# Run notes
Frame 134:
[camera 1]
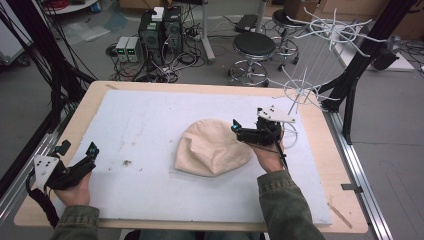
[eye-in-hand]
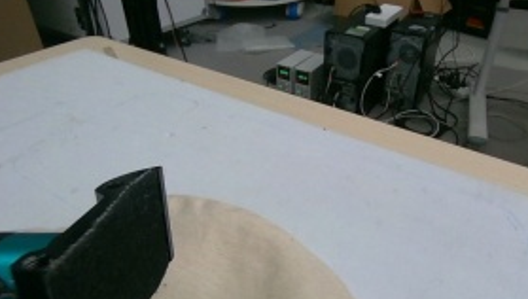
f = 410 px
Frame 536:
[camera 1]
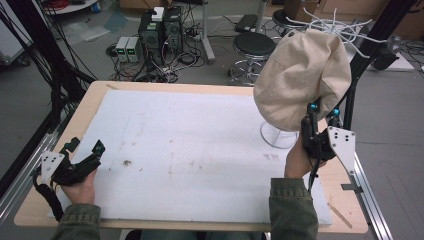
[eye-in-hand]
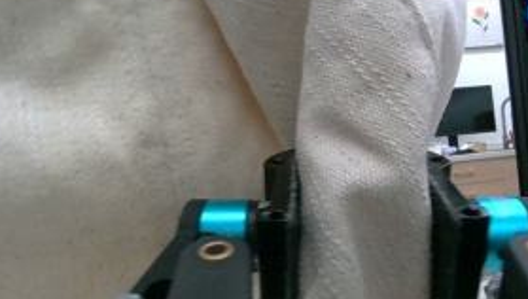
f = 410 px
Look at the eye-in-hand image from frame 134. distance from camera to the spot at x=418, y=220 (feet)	1
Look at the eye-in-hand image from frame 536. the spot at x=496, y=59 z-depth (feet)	11
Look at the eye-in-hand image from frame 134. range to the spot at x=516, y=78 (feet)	7
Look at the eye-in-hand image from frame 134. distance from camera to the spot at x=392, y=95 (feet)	6
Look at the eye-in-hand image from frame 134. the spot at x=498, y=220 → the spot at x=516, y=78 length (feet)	7
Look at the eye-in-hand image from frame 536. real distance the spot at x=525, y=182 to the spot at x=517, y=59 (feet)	1
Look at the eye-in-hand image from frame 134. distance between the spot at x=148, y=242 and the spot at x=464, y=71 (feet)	7
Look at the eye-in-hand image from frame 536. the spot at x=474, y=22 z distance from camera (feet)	11
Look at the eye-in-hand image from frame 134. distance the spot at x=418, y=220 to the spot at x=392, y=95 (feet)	5
